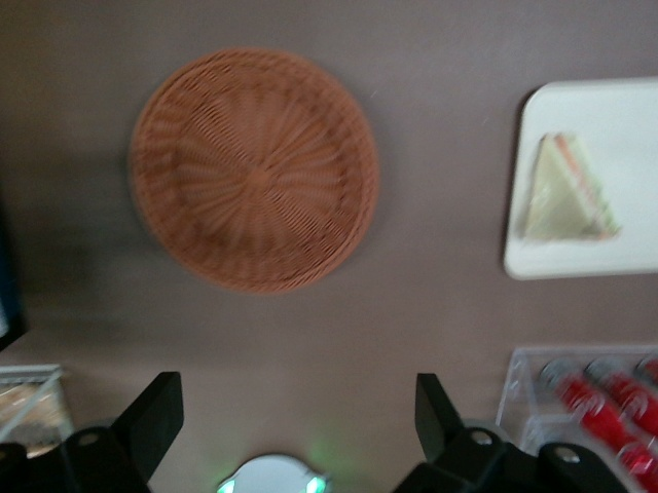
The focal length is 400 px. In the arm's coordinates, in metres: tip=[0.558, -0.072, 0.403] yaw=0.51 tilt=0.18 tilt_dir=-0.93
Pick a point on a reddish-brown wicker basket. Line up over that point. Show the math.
Reddish-brown wicker basket: pixel (254, 156)
Where the gripper would land: (312, 191)
Gap right in the picture ≈ -0.073 m
Gap up in the picture ≈ 0.047 m
Picture right, in the arm's axes = (cos(yaw), sin(yaw)) = (cos(0.51), sin(0.51)) = (0.873, 0.488)
Picture up, in the arm's axes = (-sin(yaw), cos(yaw)) = (-0.488, 0.873)
Move = gap right × picture right + gap up × picture up = -0.073 × (0.873, 0.488) + 0.047 × (-0.488, 0.873) = (-0.087, 0.005) m
New position = tip + move = (0.558, -0.072) + (-0.087, 0.005) = (0.471, -0.067) m
Length of the move = √((-0.087)² + 0.005²) = 0.087 m
Lined up to begin with (within 0.02 m)? 0.087 ≥ 0.02, so no
